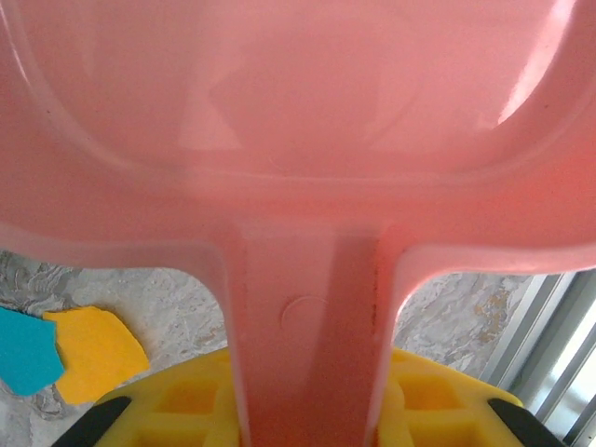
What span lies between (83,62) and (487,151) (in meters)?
0.088

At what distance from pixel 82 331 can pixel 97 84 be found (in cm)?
19.8

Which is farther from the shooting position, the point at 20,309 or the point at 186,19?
the point at 20,309

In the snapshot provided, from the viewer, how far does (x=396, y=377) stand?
70 millimetres

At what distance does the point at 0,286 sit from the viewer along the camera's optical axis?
0.215 metres

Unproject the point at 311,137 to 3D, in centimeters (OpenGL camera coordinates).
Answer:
(0.2, 1.9, -7.9)

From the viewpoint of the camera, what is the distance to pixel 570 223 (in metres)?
0.059

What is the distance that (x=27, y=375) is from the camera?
236mm

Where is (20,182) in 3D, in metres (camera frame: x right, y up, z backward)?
(-0.049, 0.007, -0.062)

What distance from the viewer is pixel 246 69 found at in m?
0.076

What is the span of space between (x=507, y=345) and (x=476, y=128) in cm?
19.8

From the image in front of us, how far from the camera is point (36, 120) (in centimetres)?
7.2

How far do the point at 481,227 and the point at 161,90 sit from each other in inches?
2.70

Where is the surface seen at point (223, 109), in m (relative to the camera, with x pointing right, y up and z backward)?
(-0.017, 0.025, -0.078)

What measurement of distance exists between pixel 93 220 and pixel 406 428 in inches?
2.41

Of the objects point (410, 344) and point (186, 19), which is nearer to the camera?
point (186, 19)

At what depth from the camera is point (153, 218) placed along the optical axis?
0.205 ft

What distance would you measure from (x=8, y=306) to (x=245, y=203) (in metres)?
0.233

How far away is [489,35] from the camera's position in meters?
0.075

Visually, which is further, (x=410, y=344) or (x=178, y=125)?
(x=410, y=344)

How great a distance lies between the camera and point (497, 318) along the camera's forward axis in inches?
8.63
